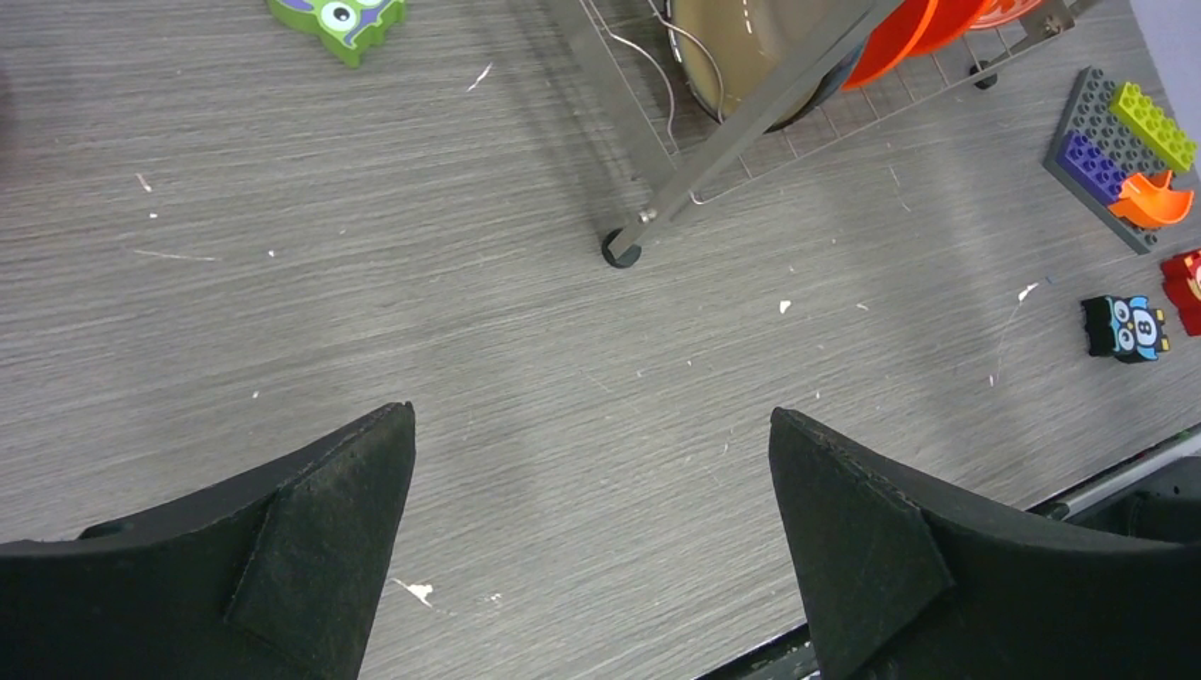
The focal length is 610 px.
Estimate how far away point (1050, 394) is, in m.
0.472
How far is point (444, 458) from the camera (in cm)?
32.2
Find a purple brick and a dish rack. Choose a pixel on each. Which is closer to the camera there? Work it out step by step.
Purple brick: pixel (1082, 159), depth ≈ 50.8 cm
Dish rack: pixel (698, 159), depth ≈ 26.3 cm
Compare the depths: 26.3 < 50.8
Closer to the camera: dish rack
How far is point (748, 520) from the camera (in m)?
0.370
